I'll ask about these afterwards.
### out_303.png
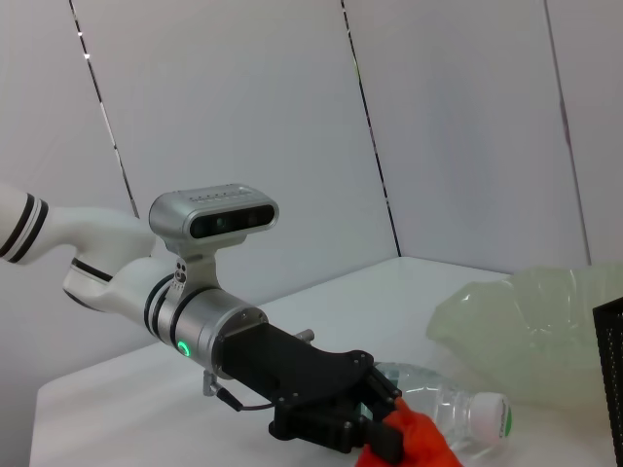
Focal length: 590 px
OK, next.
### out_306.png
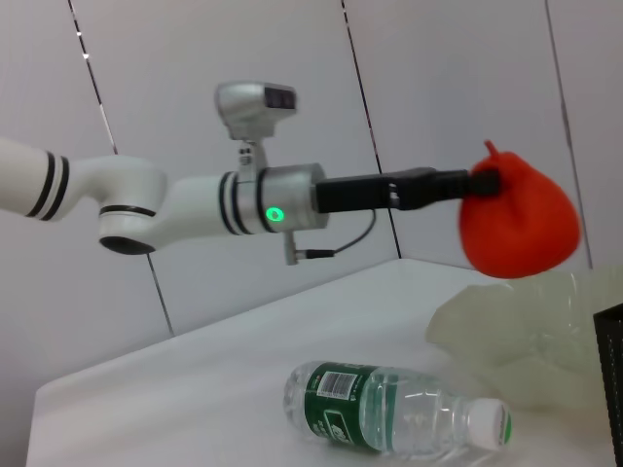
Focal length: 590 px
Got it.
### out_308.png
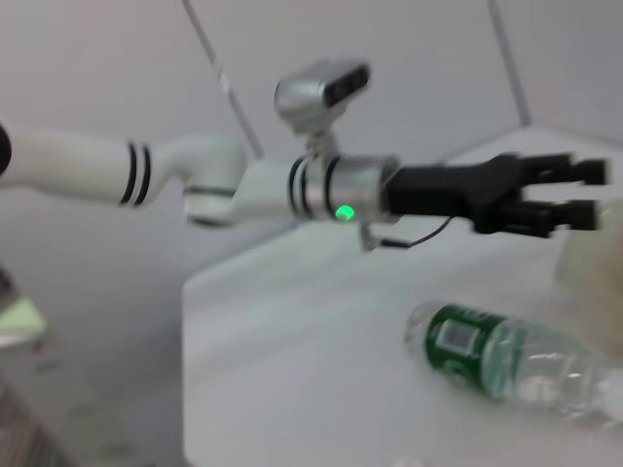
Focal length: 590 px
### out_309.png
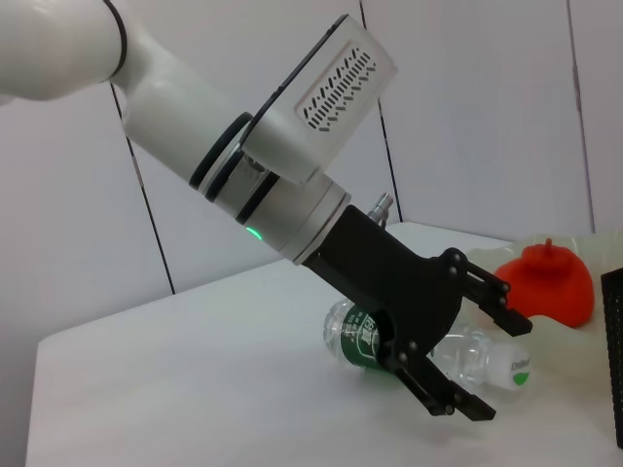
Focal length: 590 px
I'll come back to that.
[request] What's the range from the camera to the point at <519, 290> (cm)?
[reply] 52.0
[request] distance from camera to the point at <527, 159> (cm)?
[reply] 72.3
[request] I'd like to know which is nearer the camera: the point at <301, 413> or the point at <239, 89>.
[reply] point at <301, 413>
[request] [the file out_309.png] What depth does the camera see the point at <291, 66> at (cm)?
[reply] 91.4
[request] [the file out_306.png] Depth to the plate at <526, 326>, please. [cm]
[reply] 55.9
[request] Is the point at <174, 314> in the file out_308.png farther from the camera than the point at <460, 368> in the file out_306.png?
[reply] Yes
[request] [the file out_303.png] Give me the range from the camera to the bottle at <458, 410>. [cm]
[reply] 41.2
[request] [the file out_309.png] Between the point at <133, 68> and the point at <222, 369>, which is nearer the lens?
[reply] point at <133, 68>
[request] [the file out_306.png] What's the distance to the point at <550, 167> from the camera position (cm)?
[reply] 67.3
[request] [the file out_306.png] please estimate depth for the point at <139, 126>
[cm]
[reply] 85.2
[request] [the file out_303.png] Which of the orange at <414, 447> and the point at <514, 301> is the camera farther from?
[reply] point at <514, 301>
